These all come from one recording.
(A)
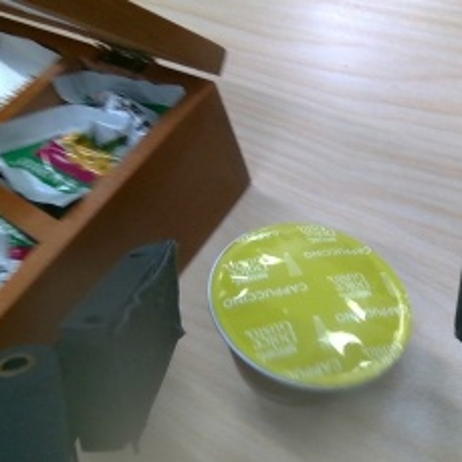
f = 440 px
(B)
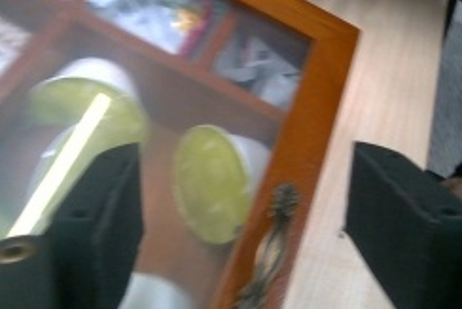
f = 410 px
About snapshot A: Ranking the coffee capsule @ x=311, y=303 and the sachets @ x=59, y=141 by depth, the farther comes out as the sachets.
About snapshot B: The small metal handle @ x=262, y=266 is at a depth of 14.5 cm.
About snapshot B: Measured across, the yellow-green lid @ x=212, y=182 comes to 3.0 cm.
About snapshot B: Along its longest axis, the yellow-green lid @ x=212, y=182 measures 5.2 cm.
